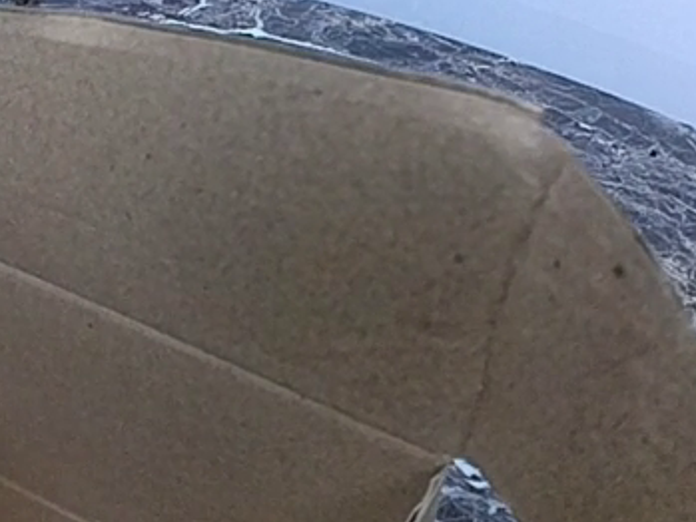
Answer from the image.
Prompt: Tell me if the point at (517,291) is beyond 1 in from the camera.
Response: Yes.

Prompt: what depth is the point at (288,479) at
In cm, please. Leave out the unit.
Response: 11

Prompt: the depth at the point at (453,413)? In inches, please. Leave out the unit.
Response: 4

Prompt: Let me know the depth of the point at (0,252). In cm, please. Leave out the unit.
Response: 11

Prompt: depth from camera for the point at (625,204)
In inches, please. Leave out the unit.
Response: 16

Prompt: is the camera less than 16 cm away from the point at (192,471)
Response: Yes.

